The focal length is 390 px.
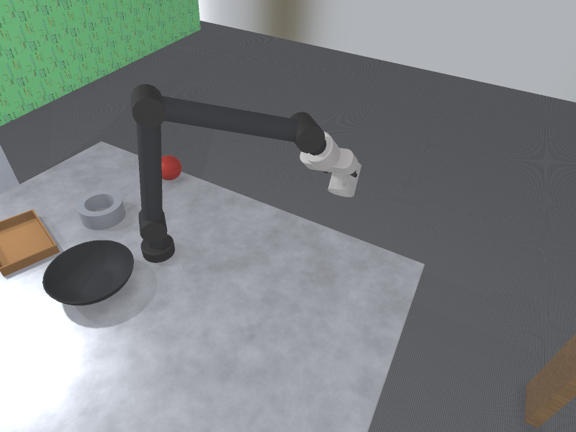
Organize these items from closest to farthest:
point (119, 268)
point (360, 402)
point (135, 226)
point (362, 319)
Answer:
point (360, 402), point (362, 319), point (119, 268), point (135, 226)

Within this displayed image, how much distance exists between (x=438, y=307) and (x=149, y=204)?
1681mm

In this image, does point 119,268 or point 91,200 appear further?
point 91,200

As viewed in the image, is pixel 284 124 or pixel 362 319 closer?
pixel 284 124

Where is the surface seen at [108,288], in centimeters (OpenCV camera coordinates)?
(-41.2, 16.6, 88.4)

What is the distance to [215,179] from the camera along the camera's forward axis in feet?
9.115

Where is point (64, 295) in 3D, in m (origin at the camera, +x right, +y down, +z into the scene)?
(-0.492, 0.175, 0.849)

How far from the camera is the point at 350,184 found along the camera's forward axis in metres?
1.022

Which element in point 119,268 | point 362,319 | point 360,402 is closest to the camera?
point 360,402

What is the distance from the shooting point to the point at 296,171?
291.4cm

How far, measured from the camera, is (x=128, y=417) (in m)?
0.680

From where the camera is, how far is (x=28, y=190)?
3.746ft

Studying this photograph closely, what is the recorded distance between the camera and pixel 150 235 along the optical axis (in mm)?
899

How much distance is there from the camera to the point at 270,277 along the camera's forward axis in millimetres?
941

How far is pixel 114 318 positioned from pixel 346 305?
1.680 ft

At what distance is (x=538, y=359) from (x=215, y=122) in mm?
1917

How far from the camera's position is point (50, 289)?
834 mm

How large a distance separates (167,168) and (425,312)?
150.1cm

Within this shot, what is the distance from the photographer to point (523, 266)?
90.19 inches

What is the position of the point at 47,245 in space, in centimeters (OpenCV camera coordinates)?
(-61.0, 7.4, 97.6)

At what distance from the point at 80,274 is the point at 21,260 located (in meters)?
0.141

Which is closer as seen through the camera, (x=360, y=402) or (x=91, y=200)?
(x=360, y=402)

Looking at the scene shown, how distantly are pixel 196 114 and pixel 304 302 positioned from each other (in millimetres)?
473
